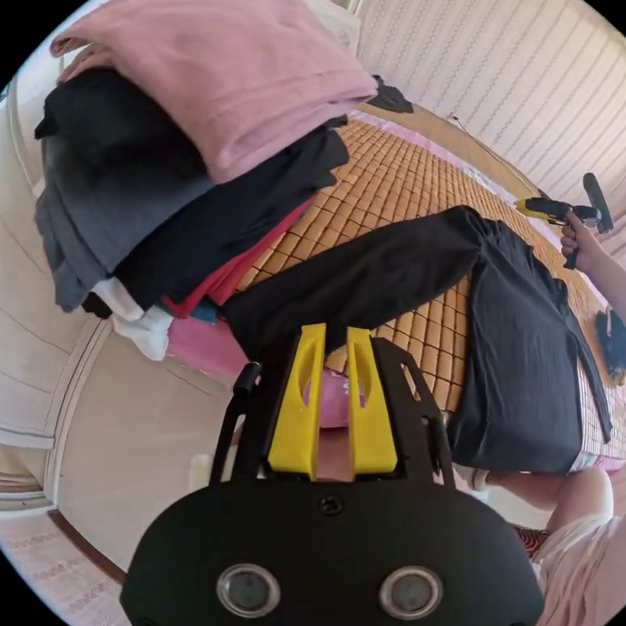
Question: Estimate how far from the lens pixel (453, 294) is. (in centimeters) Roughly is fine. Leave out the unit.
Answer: 36

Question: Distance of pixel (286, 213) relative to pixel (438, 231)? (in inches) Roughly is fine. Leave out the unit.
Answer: 14

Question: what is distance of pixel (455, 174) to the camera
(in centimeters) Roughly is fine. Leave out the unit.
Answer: 64

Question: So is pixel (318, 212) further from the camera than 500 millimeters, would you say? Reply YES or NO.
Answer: NO.

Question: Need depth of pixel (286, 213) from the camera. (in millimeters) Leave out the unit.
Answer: 268

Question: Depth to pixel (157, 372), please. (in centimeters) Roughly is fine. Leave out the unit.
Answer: 77

